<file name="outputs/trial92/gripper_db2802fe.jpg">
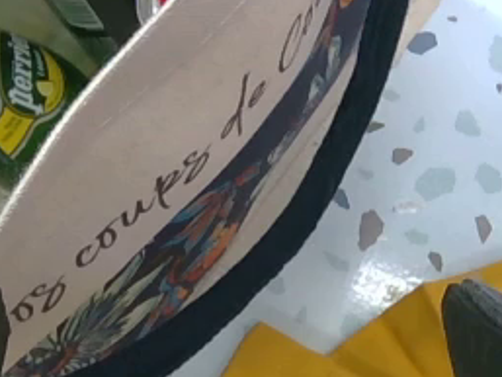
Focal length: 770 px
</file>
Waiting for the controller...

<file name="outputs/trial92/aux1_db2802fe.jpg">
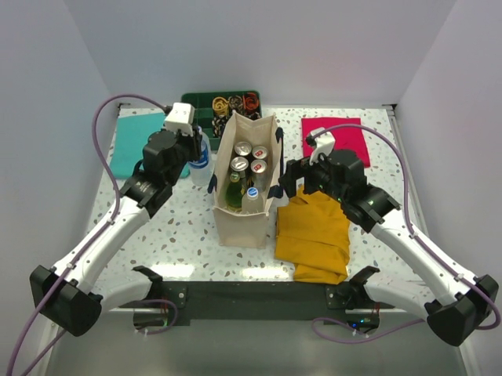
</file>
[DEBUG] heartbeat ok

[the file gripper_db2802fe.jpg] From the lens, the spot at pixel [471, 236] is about 0.379 metres away.
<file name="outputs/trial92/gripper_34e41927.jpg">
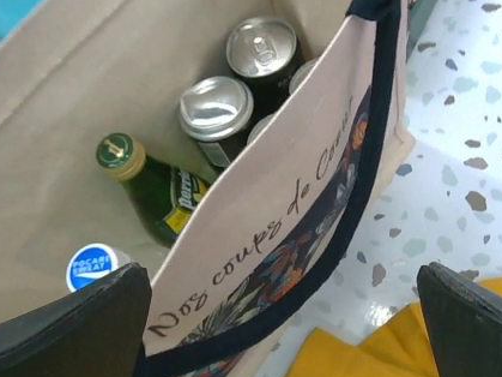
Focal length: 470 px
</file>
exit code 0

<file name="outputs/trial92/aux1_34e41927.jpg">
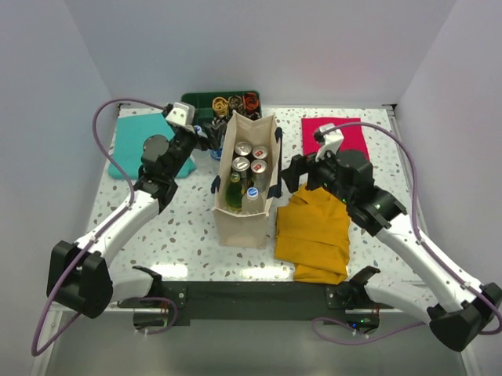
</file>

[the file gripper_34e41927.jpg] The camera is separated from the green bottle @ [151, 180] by 0.325 metres.
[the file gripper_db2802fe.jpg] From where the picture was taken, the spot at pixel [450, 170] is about 0.390 metres away.
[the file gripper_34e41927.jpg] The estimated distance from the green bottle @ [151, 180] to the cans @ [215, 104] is 0.070 metres.
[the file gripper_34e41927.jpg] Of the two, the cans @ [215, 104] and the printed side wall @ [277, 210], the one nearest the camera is the printed side wall.
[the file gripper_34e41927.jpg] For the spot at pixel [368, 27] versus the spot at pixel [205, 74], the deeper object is the spot at pixel [205, 74].
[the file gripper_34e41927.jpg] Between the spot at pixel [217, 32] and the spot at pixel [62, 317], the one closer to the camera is the spot at pixel [62, 317].
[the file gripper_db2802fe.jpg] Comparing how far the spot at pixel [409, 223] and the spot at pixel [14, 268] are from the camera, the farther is the spot at pixel [409, 223].
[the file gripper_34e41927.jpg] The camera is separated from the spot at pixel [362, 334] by 0.387 metres.
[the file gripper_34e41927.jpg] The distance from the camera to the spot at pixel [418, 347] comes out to 0.351 metres.
